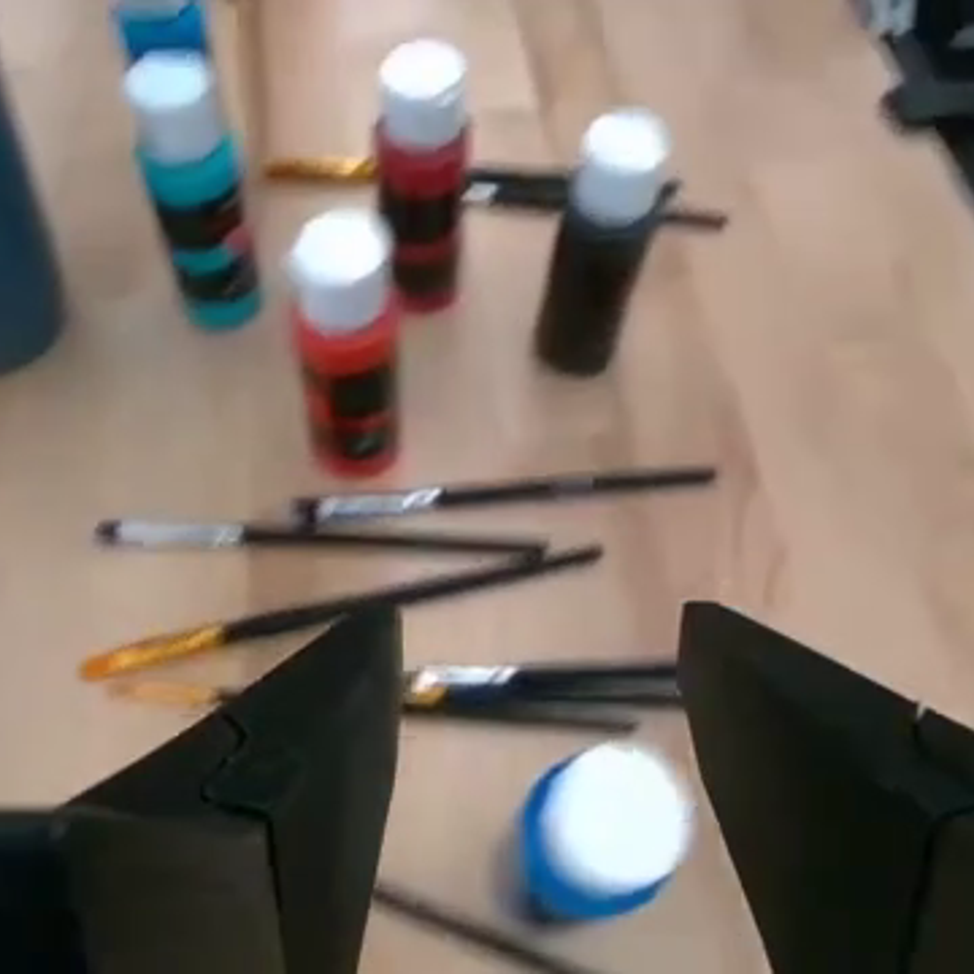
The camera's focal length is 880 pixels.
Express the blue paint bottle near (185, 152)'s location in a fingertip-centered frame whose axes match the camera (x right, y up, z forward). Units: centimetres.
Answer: (-9.9, 12.7, 16.7)
